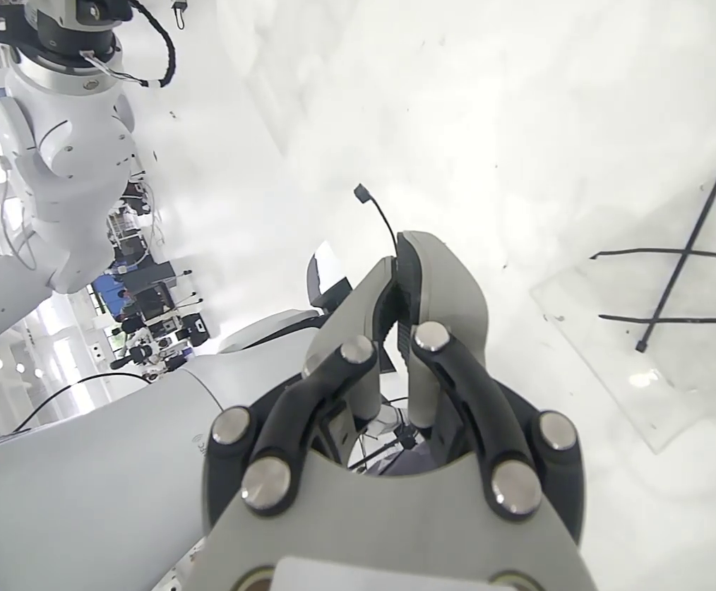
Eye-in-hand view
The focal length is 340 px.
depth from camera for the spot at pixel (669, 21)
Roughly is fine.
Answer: About 10 cm.
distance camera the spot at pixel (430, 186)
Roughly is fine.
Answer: About 23 cm.
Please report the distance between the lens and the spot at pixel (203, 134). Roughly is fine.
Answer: About 239 cm.
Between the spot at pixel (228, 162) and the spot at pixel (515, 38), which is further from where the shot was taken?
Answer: The spot at pixel (228, 162).
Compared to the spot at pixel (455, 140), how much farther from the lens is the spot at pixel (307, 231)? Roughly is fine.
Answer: About 156 cm.
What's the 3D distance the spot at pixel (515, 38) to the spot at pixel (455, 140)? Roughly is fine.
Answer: About 6 cm.
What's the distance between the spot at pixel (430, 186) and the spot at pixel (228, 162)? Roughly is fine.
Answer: About 233 cm.
